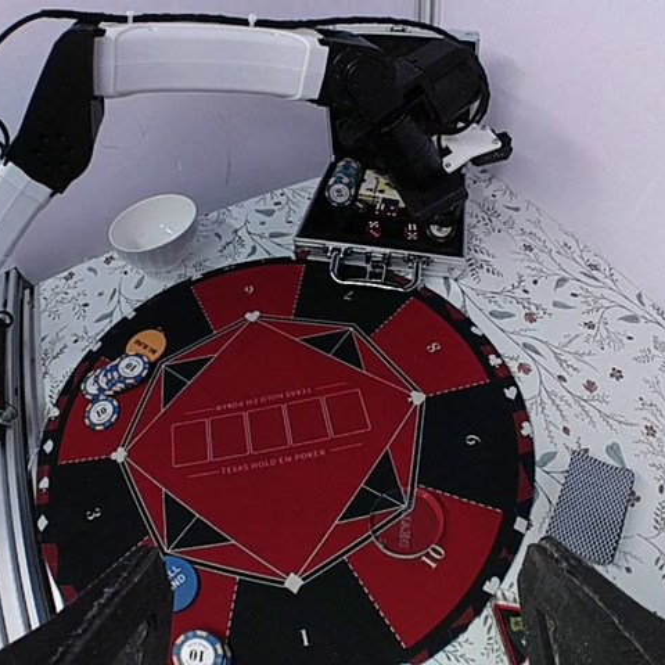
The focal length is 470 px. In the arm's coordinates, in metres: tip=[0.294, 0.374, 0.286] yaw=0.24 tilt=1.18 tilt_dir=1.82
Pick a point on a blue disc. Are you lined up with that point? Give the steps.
Blue disc: pixel (180, 571)
Where the gripper would land, going straight down: (357, 649)
Offset right in the picture ~ -0.140 m
Offset up in the picture ~ 0.058 m
Picture right, in the arm's axes = (cos(yaw), sin(yaw)) = (cos(0.24), sin(0.24)) = (0.971, 0.238)
Picture up, in the arm's axes = (-sin(yaw), cos(yaw)) = (-0.238, 0.971)
Move = offset right * picture right + offset up * picture up = -0.140 * (0.971, 0.238) + 0.058 * (-0.238, 0.971) = (-0.150, 0.023) m
Goal = tip + move = (0.294, 0.374) + (-0.150, 0.023) = (0.144, 0.397) m
Length of the move = sqrt((-0.150)**2 + 0.023**2) = 0.152 m
Lined up (within 0.02 m)? 0.152 >= 0.02, so no
